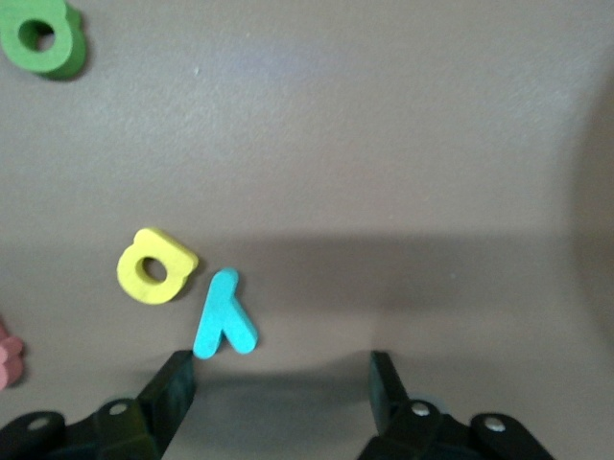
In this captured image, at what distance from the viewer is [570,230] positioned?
0.480ft

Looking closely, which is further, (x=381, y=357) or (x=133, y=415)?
(x=381, y=357)

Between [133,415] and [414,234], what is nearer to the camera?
[133,415]

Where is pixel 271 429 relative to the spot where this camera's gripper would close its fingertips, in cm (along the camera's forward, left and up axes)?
(-1.1, 0.5, -2.3)

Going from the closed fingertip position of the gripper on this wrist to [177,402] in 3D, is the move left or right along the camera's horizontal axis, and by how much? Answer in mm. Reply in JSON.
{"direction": "left", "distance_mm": 37}

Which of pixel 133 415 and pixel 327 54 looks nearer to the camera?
pixel 133 415

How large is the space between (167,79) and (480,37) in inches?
4.60

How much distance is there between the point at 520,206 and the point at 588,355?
0.230 ft

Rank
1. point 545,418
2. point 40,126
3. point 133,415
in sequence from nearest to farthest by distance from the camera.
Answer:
1. point 133,415
2. point 40,126
3. point 545,418

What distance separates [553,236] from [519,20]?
3.27 inches

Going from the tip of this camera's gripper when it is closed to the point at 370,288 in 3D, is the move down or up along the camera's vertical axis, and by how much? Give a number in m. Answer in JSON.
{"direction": "up", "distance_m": 0.037}

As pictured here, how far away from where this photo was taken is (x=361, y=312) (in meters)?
0.148

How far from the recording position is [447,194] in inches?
5.66

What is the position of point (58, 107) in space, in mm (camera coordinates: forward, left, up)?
(135, 93, 46)

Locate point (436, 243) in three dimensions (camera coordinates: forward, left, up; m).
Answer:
(0.146, -0.050, -0.005)

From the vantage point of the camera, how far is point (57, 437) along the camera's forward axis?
99 mm

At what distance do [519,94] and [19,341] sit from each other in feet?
0.709

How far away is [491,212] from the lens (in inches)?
5.70

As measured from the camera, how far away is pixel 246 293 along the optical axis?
14.6 centimetres

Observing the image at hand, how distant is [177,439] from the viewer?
152mm

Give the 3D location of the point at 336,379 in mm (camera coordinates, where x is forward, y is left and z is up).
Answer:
(151, -11, -61)

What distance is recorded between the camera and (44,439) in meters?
0.096

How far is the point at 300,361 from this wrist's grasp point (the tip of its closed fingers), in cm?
1.7

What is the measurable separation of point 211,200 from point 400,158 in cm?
7.4

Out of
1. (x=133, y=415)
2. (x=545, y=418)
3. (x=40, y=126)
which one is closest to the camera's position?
(x=133, y=415)

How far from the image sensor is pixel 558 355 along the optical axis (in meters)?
0.153

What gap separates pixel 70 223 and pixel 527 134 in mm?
178
